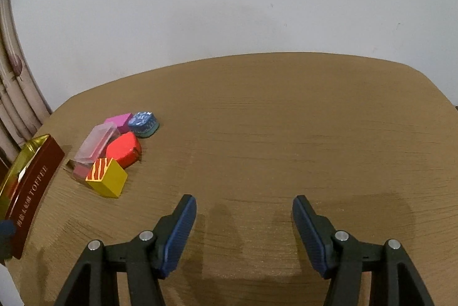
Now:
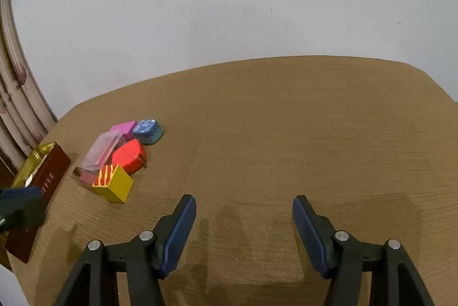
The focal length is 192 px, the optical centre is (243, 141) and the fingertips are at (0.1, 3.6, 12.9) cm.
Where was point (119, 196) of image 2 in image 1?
[113, 191]
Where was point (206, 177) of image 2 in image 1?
[206, 172]
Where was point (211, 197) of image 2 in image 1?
[209, 194]
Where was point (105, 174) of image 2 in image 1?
[99, 168]
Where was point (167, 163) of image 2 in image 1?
[163, 157]
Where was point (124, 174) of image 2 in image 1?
[119, 168]
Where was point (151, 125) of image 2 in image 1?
[147, 118]
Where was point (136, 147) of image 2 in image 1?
[131, 140]
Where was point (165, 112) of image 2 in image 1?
[161, 105]
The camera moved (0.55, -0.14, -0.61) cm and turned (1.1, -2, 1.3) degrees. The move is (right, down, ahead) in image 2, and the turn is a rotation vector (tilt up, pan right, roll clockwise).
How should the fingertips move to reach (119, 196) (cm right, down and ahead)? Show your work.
Match in image 1: (113, 191)
Lens distortion: too large to triangulate
Depth by eye ≈ 16.1 cm
Right of the camera ≈ -12.7 cm
Down from the camera ≈ 5.7 cm
From the fingertips = (right, down, depth) - fingertips = (-12.7, 5.7, 16.1) - (0.1, 3.6, 12.9) = (-12.8, 2.1, 3.2) cm
Between the fingers? no
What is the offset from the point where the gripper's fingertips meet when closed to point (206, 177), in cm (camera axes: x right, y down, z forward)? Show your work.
Match in image 1: (206, 172)
Lens distortion: small
With the camera's turn undone = (206, 172) rotated by (-1.1, 2, -1.3) degrees = (214, 176)
Parallax in x = 214 - 206 = 8 px, too small to triangulate
Depth by eye ≈ 17.1 cm
Right of the camera = (x - centre x) · depth / focal length = (206 - 243) · 17.1 / 192 = -3.3 cm
Down from the camera = (y - centre y) · depth / focal length = (177 - 141) · 17.1 / 192 = 3.2 cm
From the fingertips = (right, down, depth) - fingertips = (-3.3, 3.2, 17.1) - (0.1, 3.6, 12.9) = (-3.4, -0.4, 4.2) cm
Between the fingers? no
